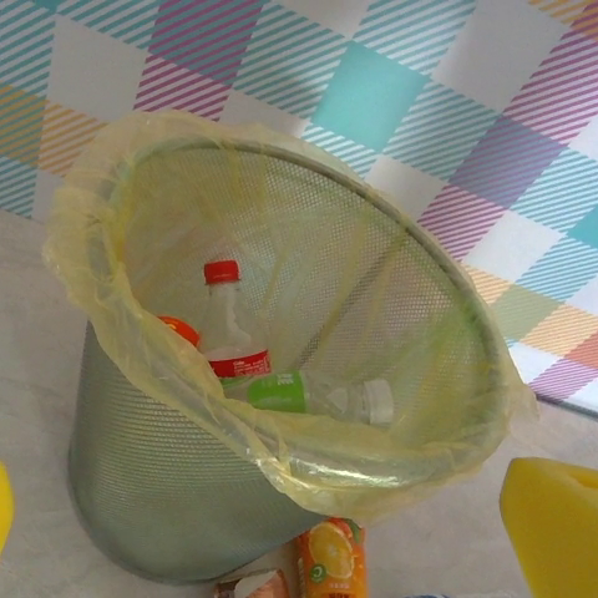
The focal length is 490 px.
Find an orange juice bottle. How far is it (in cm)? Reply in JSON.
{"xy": [332, 567], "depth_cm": 40.8}
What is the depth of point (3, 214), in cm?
60.0
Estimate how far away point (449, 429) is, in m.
0.27
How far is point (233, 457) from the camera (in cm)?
22.8
